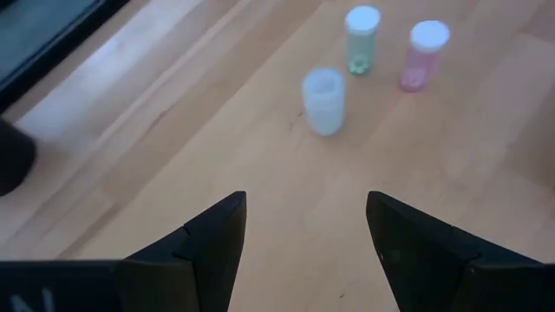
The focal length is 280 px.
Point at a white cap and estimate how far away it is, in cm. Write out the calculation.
Location: (362, 18)
Opposite edges: (345, 20), (380, 20)
Apparent span = 380 - 345 = 35 px
Real span ≈ 2.7 cm
Distance = focal length * real span / apparent span = 280 * 2.7 / 35 = 21.6 cm
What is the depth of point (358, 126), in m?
0.261
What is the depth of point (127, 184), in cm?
28.4
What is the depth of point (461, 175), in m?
0.229
